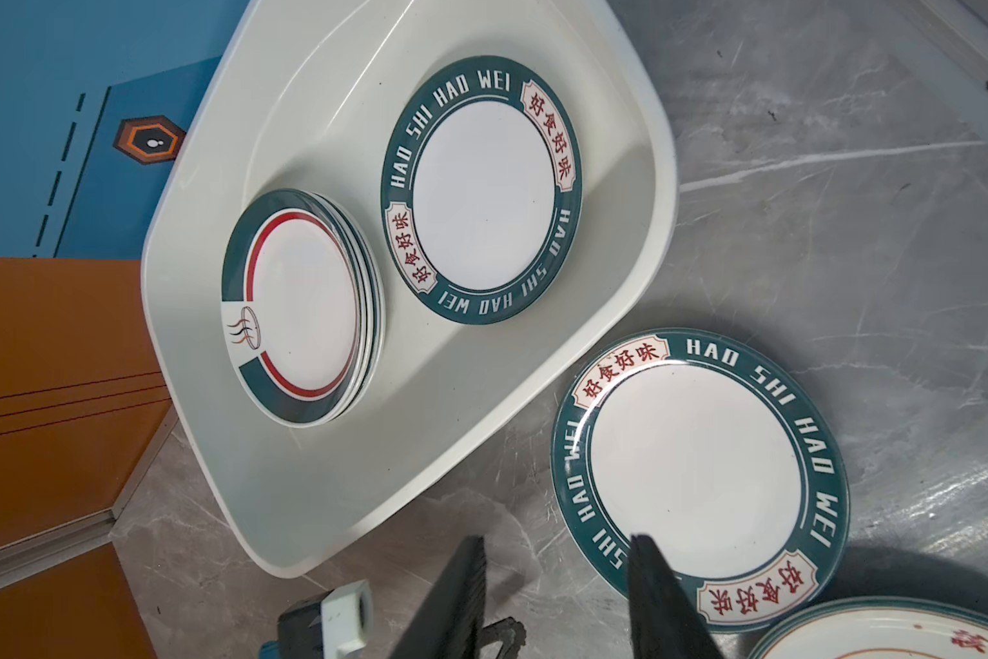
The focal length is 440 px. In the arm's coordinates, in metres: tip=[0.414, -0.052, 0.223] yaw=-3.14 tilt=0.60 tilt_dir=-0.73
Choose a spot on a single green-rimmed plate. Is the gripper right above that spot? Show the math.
Single green-rimmed plate: at (483, 193)
Going straight down, the gripper lands at: (696, 372)
Gap right in the image ≈ -0.158 m
Gap up in the image ≈ 0.115 m
Image right, in the arm's axes = (cos(yaw), sin(yaw)) = (cos(-3.14), sin(-3.14)) = (-1.000, -0.002)
Image up, in the arm's axes = (-sin(yaw), cos(yaw)) = (0.002, -1.000)
Move = gap right · image right + gap up · image up = -0.158 · (-1.000, -0.002) + 0.115 · (0.002, -1.000) = (0.158, -0.115) m
Goal = tip + move = (0.414, -0.052) + (0.158, -0.115) = (0.572, -0.167) m
Length of the move = √(0.158² + (-0.115)²) = 0.195 m
Lined up (within 0.02 m)? 0.195 ≥ 0.02, so no
